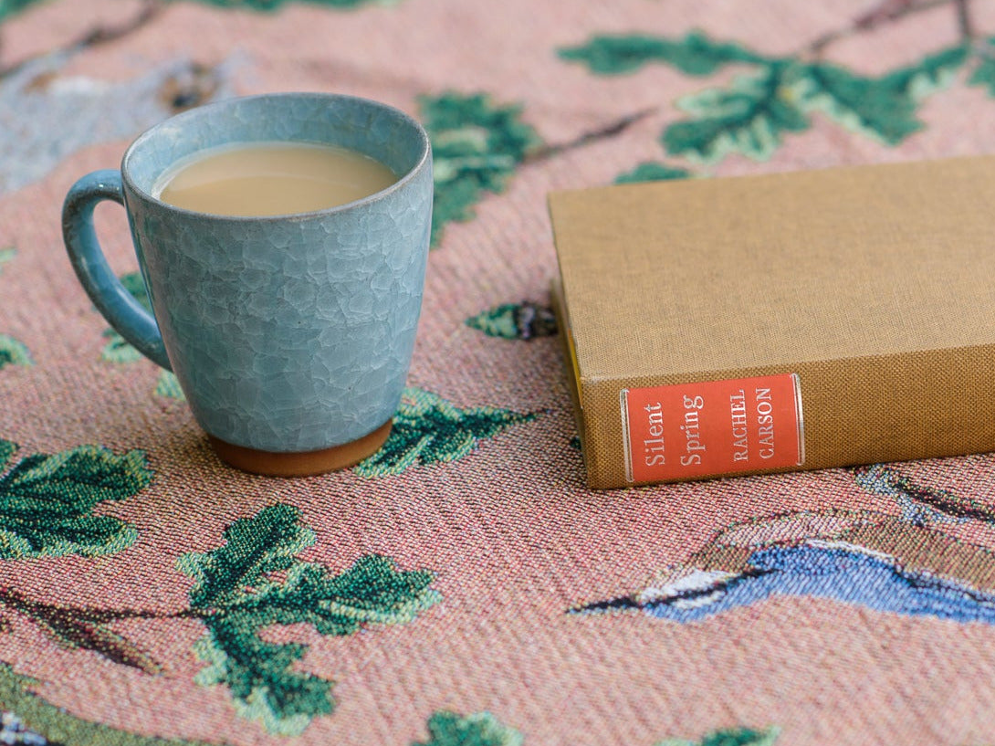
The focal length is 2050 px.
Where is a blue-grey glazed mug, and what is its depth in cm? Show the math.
Position in the image: (273, 282)
Endpoints: (198, 110), (349, 464)
Span in pixels = √((349 − 198)² + (464 − 110)²) = 385 px
Physical span ≈ 10.9 cm
Depth = focal length × physical span ÷ span in pixels = 2050 × 10.9 ÷ 385 = 58.0 cm
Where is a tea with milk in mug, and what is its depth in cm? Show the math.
Position in the image: (275, 178)
Endpoints: (158, 193), (396, 175)
Span in pixels = √((396 − 158)² + (193 − 175)²) = 239 px
Physical span ≈ 7.0 cm
Depth = focal length × physical span ÷ span in pixels = 2050 × 7.0 ÷ 239 = 60.0 cm
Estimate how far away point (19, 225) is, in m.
0.736
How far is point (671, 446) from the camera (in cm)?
58.7
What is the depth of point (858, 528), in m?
0.581
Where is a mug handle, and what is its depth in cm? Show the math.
Position in the image: (100, 268)
Endpoints: (77, 183), (164, 369)
Span in pixels = √((164 − 77)² + (369 − 183)²) = 205 px
Physical span ≈ 6.1 cm
Depth = focal length × physical span ÷ span in pixels = 2050 × 6.1 ÷ 205 = 61.0 cm
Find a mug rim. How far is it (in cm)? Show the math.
Position in the image: (268, 97)
Endpoints: (120, 163), (428, 144)
Span in pixels = √((428 − 120)² + (163 − 144)²) = 309 px
Physical span ≈ 8.5 cm
Depth = focal length × physical span ÷ span in pixels = 2050 × 8.5 ÷ 309 = 56.4 cm
